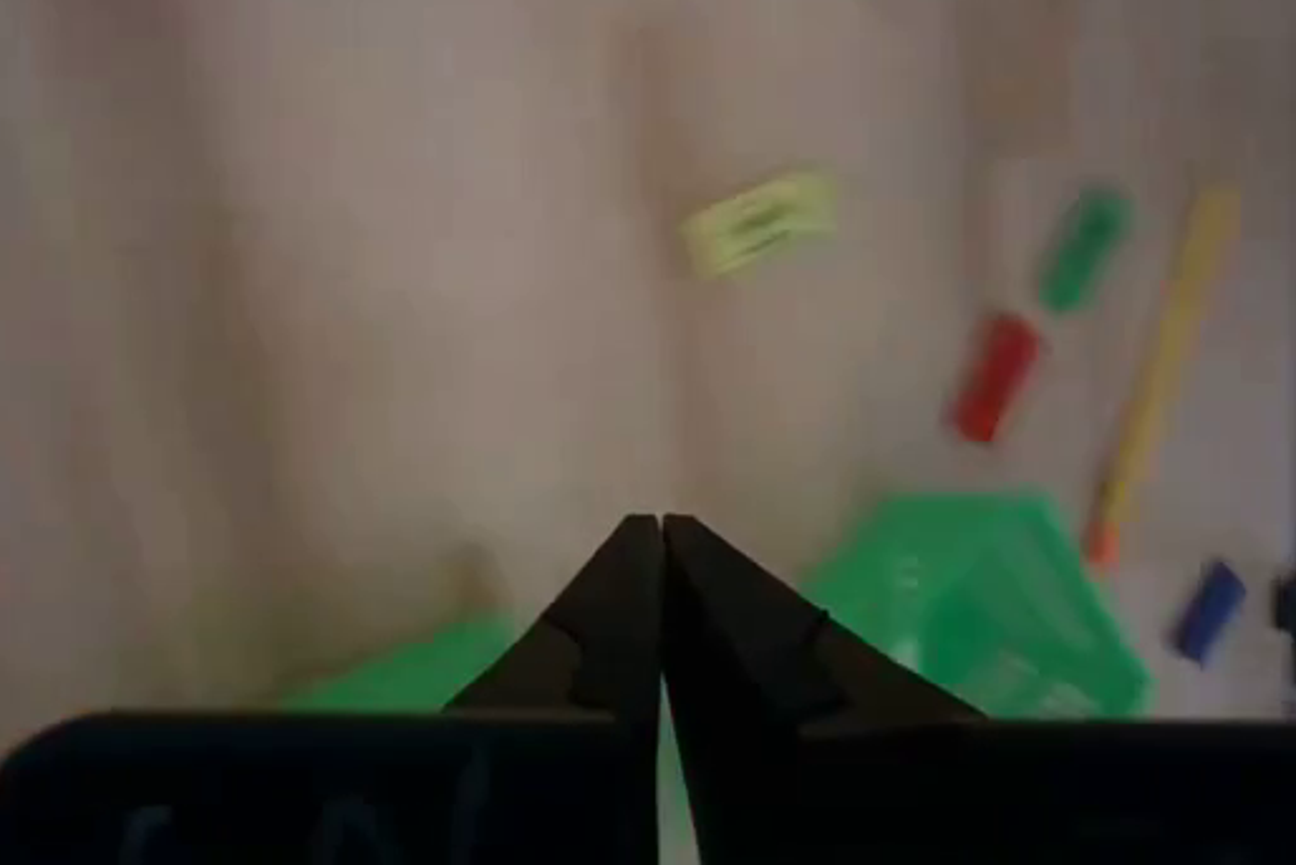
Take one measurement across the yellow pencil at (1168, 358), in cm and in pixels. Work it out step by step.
Real size ≈ 17.1 cm
Edges: (1101, 567), (1224, 188)
Size in the image = √((1224 − 1101)² + (567 − 188)²) = 398 px
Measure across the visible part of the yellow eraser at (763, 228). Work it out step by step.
Real size ≈ 2.1 cm
Edges: (749, 191), (773, 252)
Size in the image = √((773 − 749)² + (252 − 191)²) = 66 px
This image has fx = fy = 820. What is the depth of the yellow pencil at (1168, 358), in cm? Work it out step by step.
Distance from the camera = focal length × real size ÷ size in the image = 820 × 17.1 ÷ 398 = 35.2 cm
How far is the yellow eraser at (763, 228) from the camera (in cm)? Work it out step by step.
Distance from the camera = focal length × real size ÷ size in the image = 820 × 2.1 ÷ 66 = 26.1 cm
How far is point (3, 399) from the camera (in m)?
0.19
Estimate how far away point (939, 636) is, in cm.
31.8
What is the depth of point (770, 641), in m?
0.07
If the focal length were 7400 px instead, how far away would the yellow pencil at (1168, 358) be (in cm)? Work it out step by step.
Distance from the camera = focal length × real size ÷ size in the image = 7400 × 17.1 ÷ 398 = 317.9 cm
